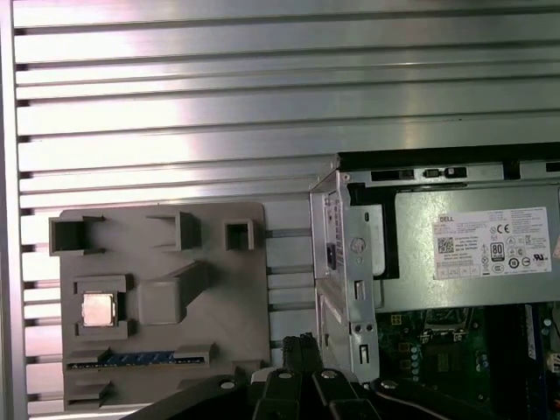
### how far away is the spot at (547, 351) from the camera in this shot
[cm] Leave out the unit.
34.9

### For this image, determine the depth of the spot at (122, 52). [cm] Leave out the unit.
38.1

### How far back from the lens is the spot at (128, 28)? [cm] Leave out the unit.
38.2

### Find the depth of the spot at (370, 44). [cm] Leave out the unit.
38.9

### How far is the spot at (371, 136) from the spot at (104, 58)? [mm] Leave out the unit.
310

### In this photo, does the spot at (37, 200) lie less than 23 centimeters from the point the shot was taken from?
nope

